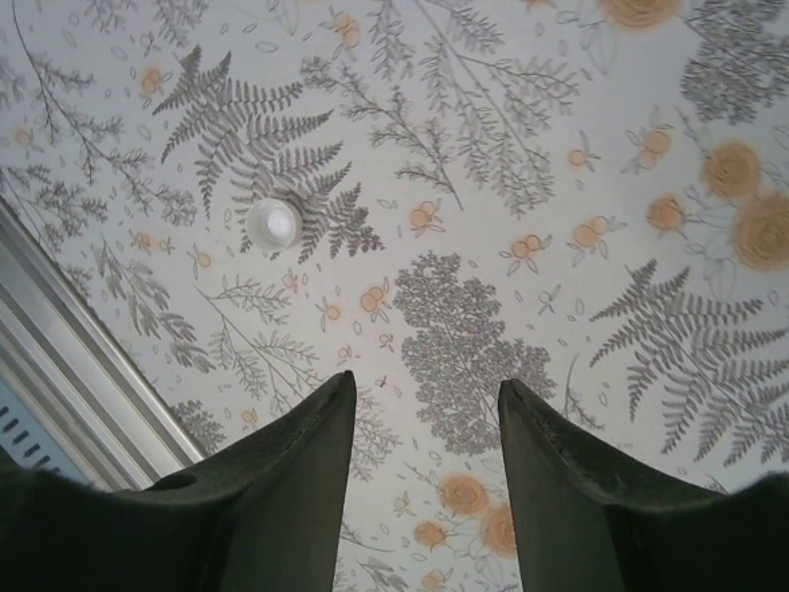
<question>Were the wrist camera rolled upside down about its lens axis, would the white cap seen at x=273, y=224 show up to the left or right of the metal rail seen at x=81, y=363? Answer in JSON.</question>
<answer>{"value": "left"}</answer>
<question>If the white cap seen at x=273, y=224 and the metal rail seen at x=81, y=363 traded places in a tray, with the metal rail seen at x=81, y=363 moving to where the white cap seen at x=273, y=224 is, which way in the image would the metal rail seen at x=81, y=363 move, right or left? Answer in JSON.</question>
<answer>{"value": "right"}</answer>
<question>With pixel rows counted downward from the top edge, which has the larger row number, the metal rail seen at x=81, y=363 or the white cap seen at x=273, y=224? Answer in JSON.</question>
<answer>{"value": "the metal rail"}</answer>
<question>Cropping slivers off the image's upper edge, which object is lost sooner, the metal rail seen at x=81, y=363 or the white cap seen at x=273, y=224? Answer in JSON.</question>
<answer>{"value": "the white cap"}</answer>
